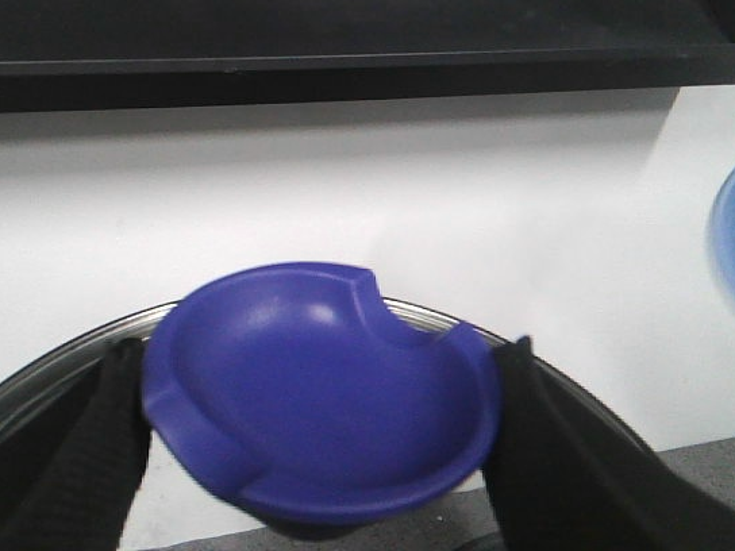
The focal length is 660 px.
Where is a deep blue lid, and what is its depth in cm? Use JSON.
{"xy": [314, 409], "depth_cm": 11.2}
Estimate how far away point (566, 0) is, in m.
0.364
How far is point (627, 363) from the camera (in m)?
0.496
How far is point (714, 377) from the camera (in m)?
0.521
